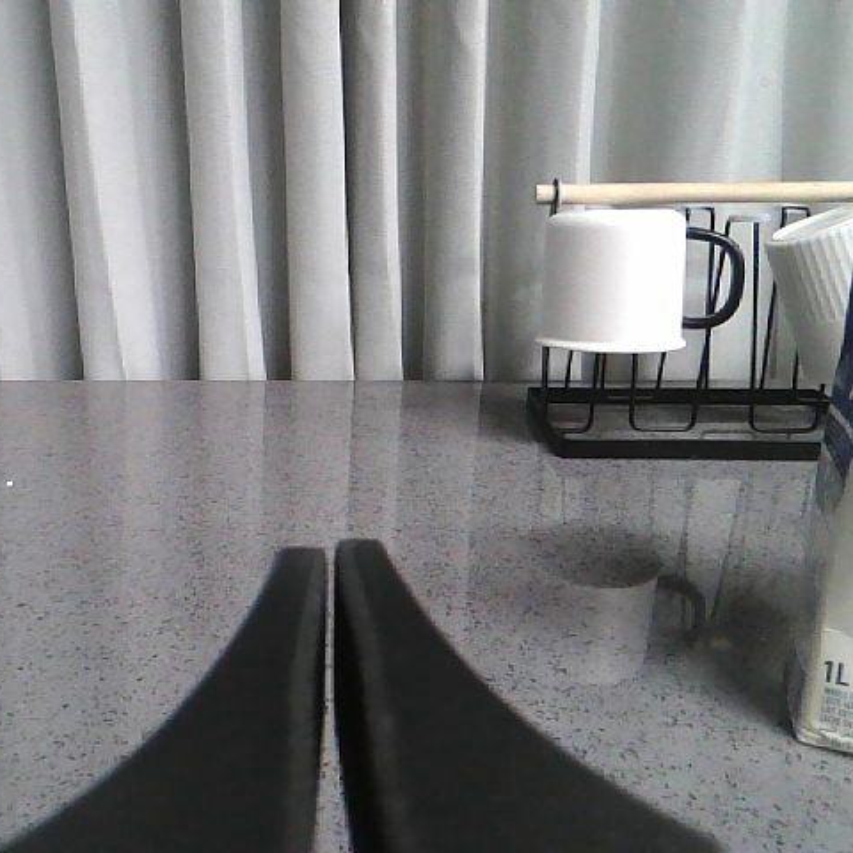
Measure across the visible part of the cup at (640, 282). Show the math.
Real size ≈ 8.6 cm
Edges: (640, 210), (640, 352)
Size in pixels = 352 - 210 = 142 px
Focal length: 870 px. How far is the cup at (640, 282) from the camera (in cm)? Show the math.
Distance = focal length · real size / size in pixels = 870 · 8.6 / 142 = 52.7 cm
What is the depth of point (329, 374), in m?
0.772
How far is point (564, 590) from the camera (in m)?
0.408
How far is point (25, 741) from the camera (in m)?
0.306
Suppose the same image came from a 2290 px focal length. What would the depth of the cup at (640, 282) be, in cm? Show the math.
Distance = focal length · real size / size in pixels = 2290 · 8.6 / 142 = 138.7 cm
